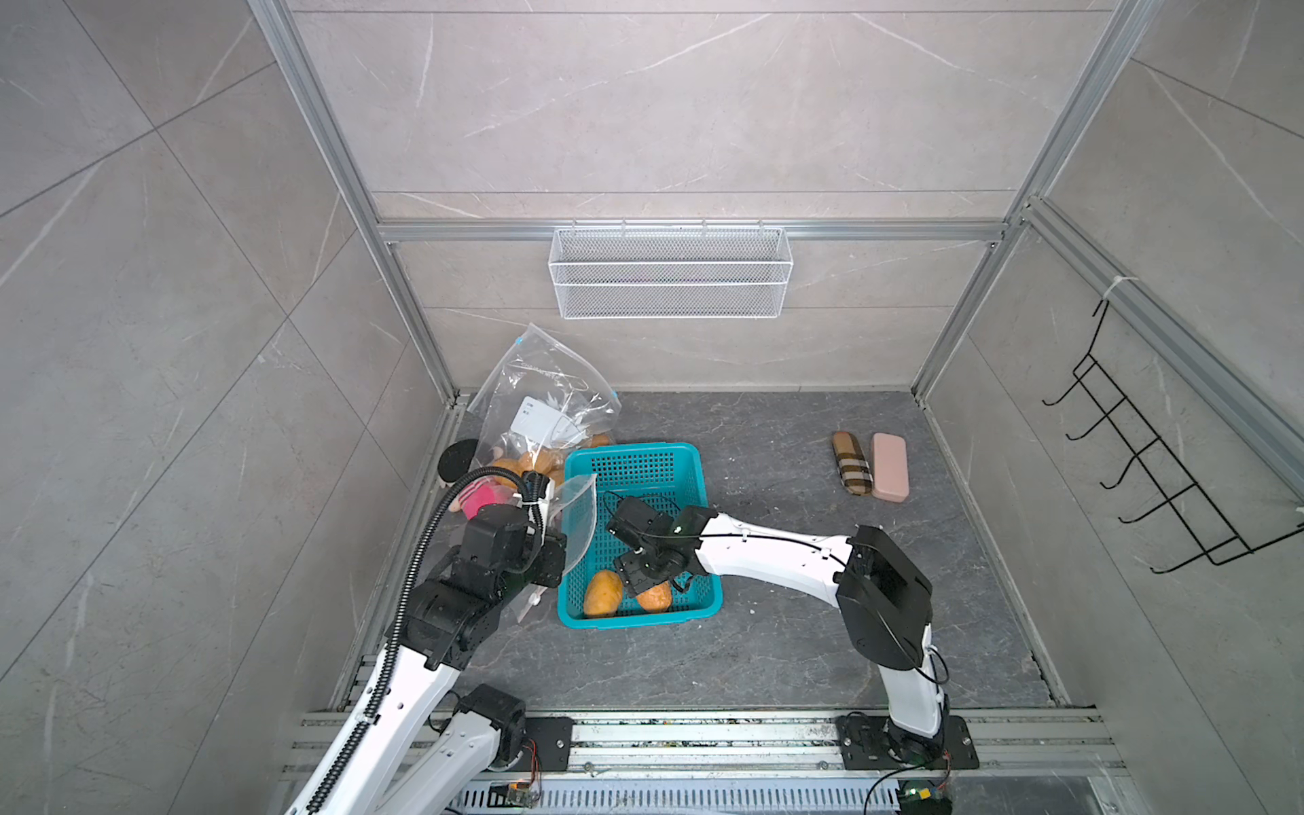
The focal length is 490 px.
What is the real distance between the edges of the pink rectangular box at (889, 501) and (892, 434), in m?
0.171
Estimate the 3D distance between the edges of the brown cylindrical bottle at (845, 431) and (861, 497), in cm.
16.1
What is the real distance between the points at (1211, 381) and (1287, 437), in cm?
9.4
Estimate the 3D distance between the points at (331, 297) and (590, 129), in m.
0.515
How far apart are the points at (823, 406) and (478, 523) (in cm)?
92.4
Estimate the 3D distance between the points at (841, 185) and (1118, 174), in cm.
39.6
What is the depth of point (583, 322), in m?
1.118
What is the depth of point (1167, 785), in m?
0.675
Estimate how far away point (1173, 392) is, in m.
0.672
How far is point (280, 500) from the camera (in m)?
0.732
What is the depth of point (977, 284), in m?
1.021
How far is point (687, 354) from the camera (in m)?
1.184
